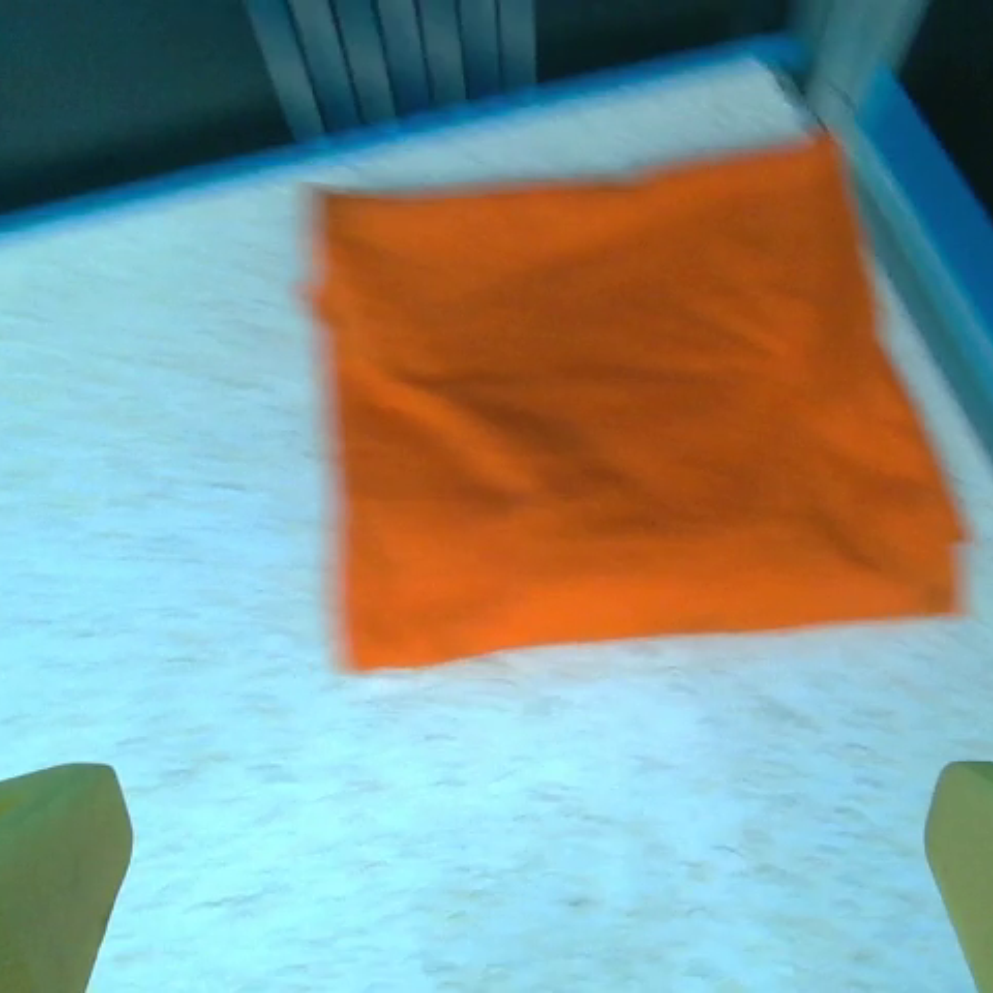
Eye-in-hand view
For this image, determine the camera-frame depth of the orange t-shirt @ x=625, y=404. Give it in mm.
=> 311 mm.
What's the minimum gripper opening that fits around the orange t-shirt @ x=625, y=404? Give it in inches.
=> Something like 9 in.
